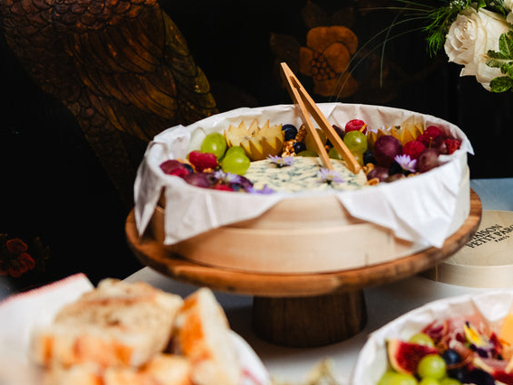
- estimated depth of the wooden cake stand near 301,292: 96 cm
- distance between the wooden cake stand near 301,292 and point 47,338: 18 cm
- point 79,182 / the white paper liner near 367,204 distance: 60 cm
